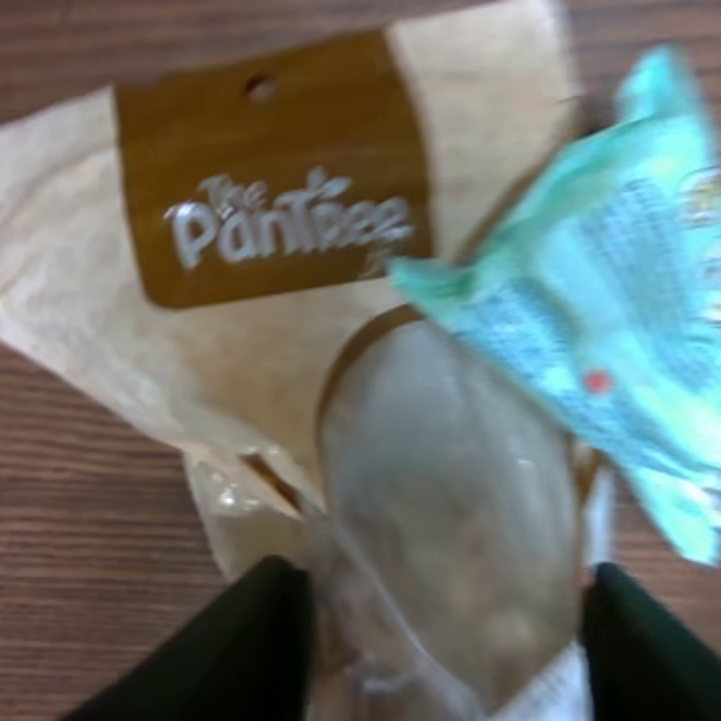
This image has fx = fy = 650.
What's the fingertip-to-target distance if the target is the snack bag at (x=627, y=301)?

88 mm.

